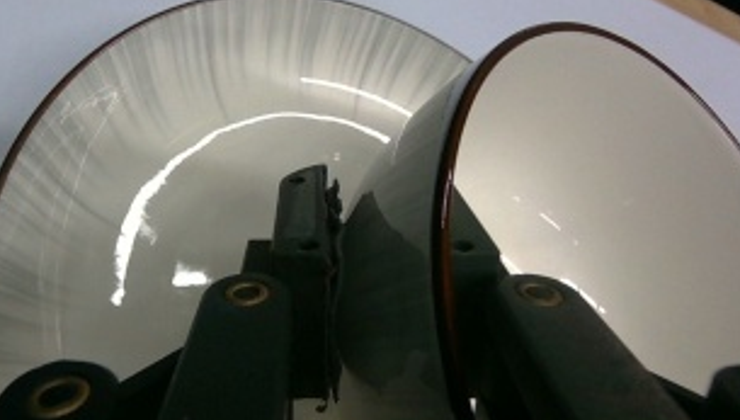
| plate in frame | yes |
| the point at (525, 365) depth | 6.3 cm |
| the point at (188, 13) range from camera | 12.8 cm |
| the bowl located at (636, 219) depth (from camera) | 15.9 cm |
